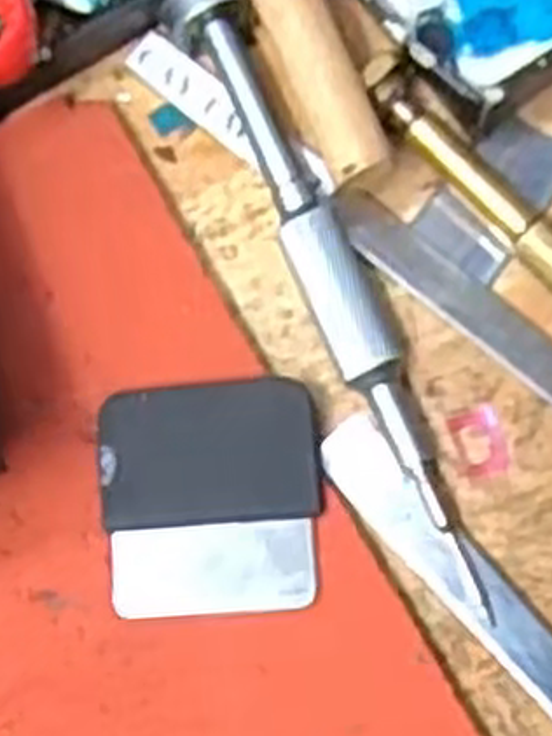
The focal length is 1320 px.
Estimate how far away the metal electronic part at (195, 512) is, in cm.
23.8
